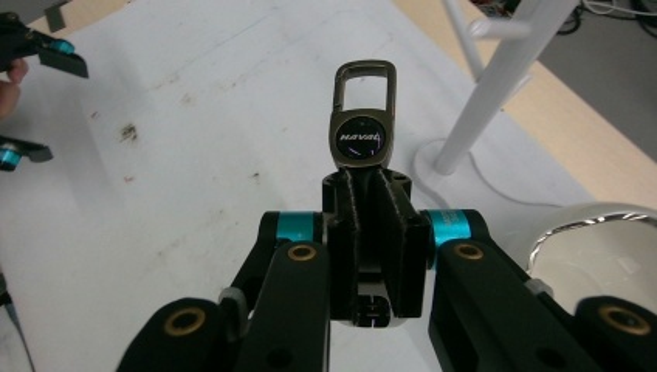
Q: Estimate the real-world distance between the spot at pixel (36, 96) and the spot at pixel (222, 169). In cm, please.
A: about 25.6 cm
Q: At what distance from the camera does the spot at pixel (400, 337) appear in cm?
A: about 28.8 cm
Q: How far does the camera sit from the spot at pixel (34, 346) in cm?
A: about 30.4 cm
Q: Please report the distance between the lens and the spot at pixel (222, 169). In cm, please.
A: about 34.5 cm
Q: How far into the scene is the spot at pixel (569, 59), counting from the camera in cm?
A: about 126.8 cm
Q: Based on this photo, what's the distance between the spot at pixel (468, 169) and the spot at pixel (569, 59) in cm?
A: about 132.0 cm
